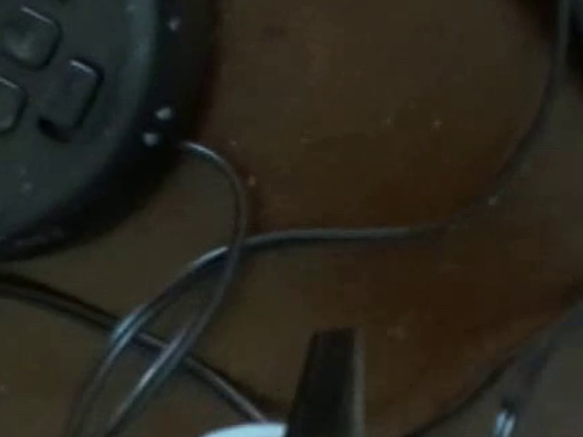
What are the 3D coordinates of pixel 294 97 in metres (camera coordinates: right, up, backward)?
(0.001, 0.030, -0.253)

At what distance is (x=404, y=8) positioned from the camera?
24.9 centimetres

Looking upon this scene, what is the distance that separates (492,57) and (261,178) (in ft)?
0.215

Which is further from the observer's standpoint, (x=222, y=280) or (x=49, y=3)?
(x=222, y=280)

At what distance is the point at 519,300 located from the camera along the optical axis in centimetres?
25.0

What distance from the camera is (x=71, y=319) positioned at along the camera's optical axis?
0.864 feet

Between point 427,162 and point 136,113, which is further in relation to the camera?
point 427,162

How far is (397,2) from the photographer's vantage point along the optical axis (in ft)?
0.816

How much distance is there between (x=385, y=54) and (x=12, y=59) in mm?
86

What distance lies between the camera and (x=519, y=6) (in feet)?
0.804

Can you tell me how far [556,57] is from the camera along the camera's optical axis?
23.7 centimetres

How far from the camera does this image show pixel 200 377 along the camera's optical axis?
259 mm

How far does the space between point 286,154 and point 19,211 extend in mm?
64

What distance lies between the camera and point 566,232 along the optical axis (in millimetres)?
247

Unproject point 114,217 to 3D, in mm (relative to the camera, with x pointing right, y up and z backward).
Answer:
(-42, 0, -253)

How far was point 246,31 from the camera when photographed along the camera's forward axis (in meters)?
0.254

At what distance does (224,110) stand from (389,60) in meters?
0.043

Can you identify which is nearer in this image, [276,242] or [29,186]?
[29,186]

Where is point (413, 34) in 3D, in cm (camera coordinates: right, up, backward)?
(3.1, 4.6, -24.9)

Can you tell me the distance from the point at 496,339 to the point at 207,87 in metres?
0.097
